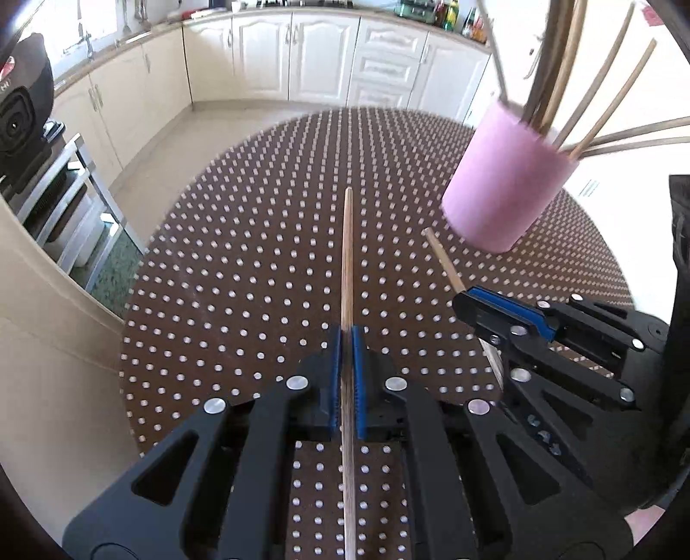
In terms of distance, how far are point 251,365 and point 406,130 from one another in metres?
0.295

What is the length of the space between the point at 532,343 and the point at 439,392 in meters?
0.064

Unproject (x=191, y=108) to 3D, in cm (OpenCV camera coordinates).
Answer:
(-113.3, -116.5, 146.1)

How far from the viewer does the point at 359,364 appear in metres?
0.091

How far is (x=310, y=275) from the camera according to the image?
0.171m

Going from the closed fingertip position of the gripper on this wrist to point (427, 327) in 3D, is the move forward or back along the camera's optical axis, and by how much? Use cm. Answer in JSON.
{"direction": "forward", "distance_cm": 3.1}

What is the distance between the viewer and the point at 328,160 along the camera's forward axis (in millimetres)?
237

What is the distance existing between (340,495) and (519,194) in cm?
21.8

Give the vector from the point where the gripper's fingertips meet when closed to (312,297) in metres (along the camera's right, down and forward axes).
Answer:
(-0.020, -0.016, 0.033)

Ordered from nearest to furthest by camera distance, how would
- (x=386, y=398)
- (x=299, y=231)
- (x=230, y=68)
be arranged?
(x=386, y=398)
(x=299, y=231)
(x=230, y=68)

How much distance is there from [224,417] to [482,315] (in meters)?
0.125

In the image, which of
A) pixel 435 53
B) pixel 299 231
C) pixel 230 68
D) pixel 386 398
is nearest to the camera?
pixel 386 398

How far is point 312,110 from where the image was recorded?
1533 mm

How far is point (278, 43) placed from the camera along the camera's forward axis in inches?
44.20

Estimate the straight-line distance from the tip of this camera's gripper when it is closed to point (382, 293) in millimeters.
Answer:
50

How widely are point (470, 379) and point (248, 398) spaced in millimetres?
133

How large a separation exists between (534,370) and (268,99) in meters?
1.913

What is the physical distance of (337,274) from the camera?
174 mm

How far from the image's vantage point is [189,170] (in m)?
1.138

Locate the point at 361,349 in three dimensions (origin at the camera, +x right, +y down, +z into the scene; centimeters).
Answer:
(0.6, 3.1, 9.9)

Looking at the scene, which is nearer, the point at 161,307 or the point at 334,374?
the point at 334,374

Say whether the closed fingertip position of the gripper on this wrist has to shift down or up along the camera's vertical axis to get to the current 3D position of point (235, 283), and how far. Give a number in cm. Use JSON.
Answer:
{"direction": "up", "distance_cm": 2.5}

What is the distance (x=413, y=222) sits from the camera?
208 mm

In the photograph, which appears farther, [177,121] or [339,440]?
[177,121]

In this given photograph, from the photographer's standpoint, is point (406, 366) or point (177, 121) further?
point (177, 121)

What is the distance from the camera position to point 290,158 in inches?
9.14

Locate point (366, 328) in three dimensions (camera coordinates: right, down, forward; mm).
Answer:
(12, 36, 157)
